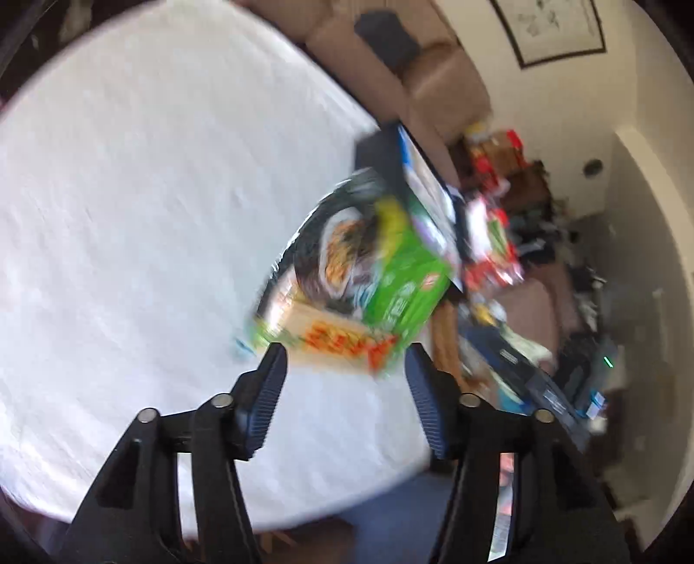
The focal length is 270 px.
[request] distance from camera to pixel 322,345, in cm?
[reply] 30.8 centimetres
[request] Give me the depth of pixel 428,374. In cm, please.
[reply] 9.2 centimetres
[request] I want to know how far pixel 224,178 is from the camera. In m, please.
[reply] 0.285 metres
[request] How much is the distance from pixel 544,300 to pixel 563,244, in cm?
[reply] 185.6 centimetres
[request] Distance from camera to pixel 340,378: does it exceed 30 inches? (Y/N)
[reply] N
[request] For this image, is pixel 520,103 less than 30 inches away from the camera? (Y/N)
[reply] N
